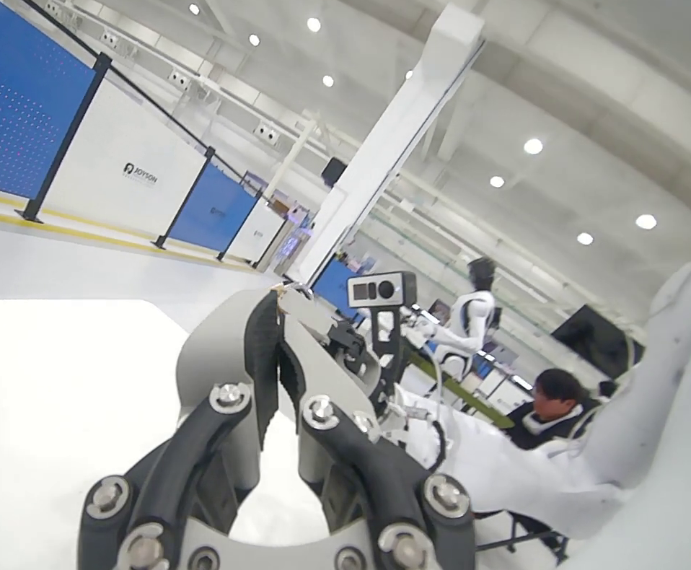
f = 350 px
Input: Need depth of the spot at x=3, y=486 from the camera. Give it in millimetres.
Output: 231 mm.
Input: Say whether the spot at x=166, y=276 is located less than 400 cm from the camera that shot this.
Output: Yes
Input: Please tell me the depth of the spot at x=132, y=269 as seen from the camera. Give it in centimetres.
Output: Roughly 240.5 cm.
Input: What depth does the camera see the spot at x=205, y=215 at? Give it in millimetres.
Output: Somewhere near 3868 mm.
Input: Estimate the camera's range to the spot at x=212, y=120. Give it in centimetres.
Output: 660.1 cm.
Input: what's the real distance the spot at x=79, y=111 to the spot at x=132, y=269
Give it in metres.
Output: Just about 1.067 m.
